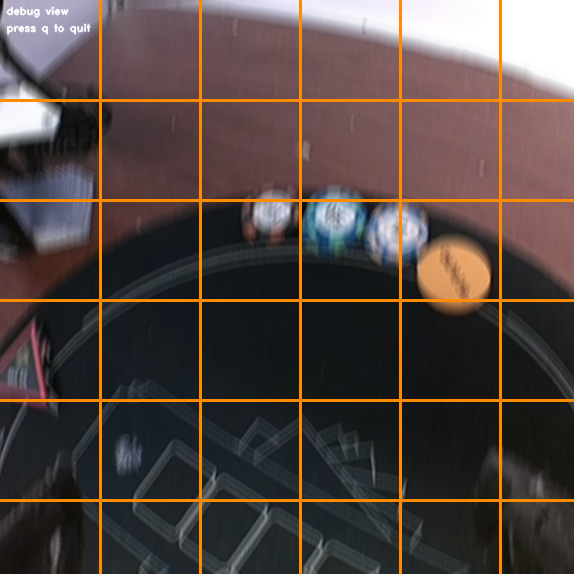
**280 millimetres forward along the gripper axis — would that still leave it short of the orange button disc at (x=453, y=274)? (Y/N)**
N

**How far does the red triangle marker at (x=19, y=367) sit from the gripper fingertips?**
262 millimetres

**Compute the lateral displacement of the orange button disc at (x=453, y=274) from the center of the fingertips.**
right: 111 millimetres

